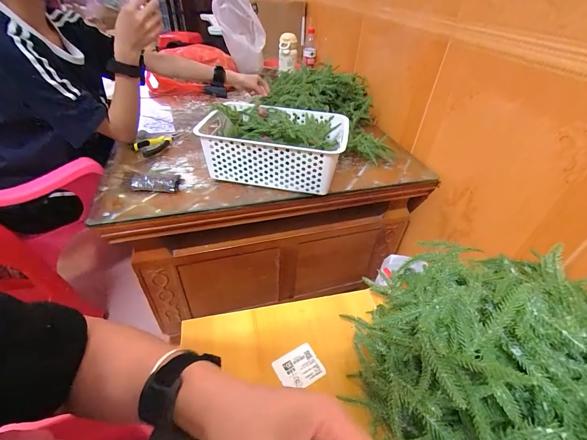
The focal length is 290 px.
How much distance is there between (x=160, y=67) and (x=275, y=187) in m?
0.67

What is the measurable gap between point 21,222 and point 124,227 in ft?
1.60

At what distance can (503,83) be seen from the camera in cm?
56.7

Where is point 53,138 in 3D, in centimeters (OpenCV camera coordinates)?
(-60.4, -20.4, 73.1)

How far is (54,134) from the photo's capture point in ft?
2.37

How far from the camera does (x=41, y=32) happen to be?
0.68 meters

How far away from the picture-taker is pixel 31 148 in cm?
74.5

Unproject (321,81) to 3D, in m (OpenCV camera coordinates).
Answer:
(0.090, -0.445, 0.931)

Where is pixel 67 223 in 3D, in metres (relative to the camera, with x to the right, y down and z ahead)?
(-0.661, 0.009, 0.851)

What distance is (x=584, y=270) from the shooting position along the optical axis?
457mm

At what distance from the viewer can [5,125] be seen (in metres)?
0.71

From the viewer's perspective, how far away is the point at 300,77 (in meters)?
1.03

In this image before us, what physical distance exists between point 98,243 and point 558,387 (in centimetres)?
144.8

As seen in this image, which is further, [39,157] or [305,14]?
[305,14]

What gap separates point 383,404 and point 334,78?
900 mm

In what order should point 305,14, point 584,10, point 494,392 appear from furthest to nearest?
point 305,14
point 584,10
point 494,392

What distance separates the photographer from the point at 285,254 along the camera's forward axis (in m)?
0.79

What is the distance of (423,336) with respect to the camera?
0.29 meters

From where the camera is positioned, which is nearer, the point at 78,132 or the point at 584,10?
the point at 584,10

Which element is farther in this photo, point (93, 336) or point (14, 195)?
point (14, 195)

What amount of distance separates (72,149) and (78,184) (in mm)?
105

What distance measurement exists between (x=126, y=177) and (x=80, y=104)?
0.22 metres

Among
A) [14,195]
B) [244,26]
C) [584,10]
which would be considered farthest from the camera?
[244,26]
